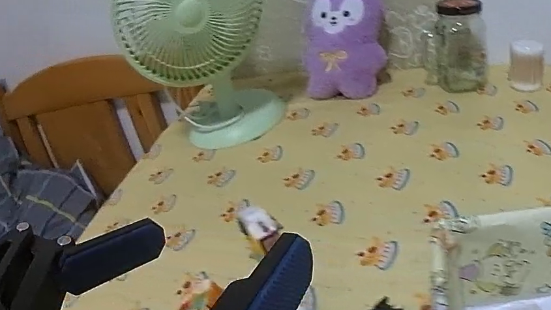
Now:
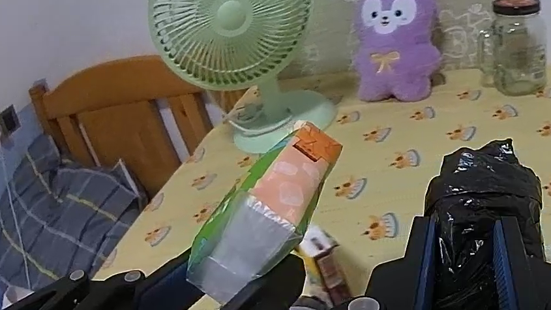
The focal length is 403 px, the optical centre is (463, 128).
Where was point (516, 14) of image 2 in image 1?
[458, 14]
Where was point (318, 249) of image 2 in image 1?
[264, 232]
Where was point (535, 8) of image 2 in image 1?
[476, 8]
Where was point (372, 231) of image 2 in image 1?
[319, 217]
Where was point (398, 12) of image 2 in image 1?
[346, 13]
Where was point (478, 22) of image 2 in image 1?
[423, 23]
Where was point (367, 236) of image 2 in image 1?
[314, 222]
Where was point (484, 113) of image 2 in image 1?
[427, 109]
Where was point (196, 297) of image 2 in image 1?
moved
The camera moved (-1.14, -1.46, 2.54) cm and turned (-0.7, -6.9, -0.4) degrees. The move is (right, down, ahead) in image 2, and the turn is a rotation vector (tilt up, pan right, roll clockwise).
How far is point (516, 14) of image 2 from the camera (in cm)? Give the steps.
Match in image 1: (458, 14)
Lens distortion: small
With the camera's turn undone = (458, 14) rotated by (0.7, 6.9, 0.4) degrees = (508, 8)
Disparity in x = 508 − 516 = -8 px, too small to triangulate
Depth ≈ 55.0 cm
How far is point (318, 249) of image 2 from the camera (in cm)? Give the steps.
Match in image 1: (264, 232)
Lens distortion: too large to triangulate
Depth ≈ 26.5 cm
